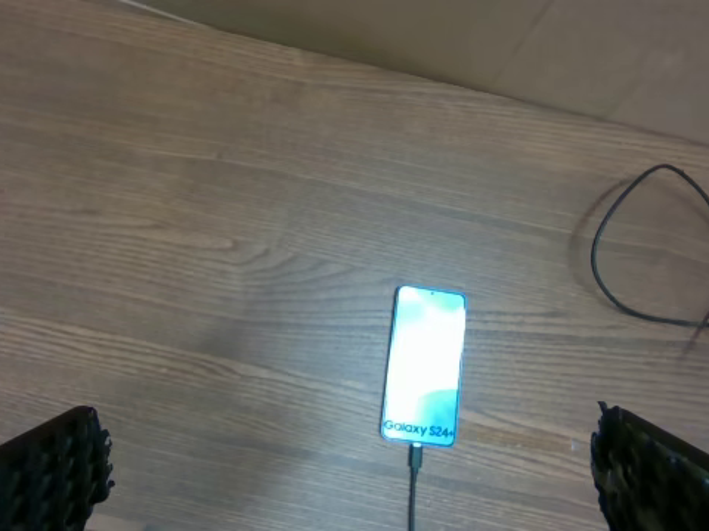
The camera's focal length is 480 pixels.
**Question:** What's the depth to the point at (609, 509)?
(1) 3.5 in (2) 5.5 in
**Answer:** (1) 3.5 in

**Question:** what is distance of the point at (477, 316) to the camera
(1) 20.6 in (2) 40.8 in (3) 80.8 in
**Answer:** (1) 20.6 in

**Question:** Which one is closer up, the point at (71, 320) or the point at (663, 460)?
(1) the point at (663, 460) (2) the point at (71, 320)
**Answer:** (1) the point at (663, 460)

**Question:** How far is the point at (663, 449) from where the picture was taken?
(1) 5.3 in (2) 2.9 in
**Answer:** (2) 2.9 in

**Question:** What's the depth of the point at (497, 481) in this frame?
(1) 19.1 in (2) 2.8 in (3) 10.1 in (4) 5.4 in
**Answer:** (1) 19.1 in

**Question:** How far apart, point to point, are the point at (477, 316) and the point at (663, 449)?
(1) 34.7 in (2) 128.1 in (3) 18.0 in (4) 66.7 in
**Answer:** (3) 18.0 in

